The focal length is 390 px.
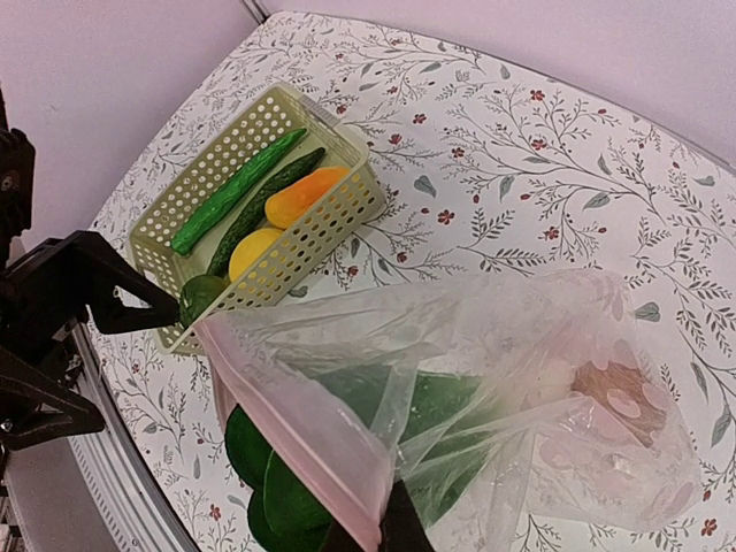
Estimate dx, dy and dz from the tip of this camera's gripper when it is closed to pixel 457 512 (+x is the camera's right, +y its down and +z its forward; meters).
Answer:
(0.069, 0.140, 0.179)

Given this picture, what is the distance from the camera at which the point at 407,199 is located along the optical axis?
1.353 ft

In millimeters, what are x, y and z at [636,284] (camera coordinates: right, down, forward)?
(241, 10, 298)

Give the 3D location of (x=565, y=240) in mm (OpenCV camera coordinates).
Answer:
(183, -31, 336)

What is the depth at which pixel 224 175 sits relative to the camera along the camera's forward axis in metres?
0.487

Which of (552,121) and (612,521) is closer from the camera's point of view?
(612,521)

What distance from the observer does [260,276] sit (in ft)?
1.207

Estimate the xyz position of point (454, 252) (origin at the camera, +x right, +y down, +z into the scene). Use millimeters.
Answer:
(82, -21, 374)

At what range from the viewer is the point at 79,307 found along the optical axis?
0.646 feet

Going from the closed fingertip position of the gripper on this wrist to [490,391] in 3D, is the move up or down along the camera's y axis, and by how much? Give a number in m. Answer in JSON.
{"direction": "down", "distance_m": 0.032}

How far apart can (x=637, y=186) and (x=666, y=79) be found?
12.4 cm

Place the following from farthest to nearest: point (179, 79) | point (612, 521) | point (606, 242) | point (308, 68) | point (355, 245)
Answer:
point (179, 79)
point (308, 68)
point (355, 245)
point (606, 242)
point (612, 521)

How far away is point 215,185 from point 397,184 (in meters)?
0.246

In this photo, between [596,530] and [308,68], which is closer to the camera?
[596,530]

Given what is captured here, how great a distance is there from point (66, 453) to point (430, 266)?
671mm

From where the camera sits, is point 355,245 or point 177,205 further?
point 177,205

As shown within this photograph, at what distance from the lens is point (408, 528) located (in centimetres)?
6.2

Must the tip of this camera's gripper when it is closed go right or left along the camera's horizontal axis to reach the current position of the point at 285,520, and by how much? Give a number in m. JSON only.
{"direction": "left", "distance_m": 0.036}

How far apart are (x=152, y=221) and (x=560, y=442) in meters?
0.519

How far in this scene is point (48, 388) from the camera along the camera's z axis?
0.123 meters

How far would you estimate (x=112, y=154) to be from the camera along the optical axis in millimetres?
677

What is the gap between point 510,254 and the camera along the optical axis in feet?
1.155

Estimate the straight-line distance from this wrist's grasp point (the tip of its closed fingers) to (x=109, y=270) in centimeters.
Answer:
17.9

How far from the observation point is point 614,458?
0.794 feet

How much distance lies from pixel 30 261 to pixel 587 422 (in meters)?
0.392

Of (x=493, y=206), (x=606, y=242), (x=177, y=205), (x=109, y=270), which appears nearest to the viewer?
(x=109, y=270)

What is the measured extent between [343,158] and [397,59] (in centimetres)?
19.0
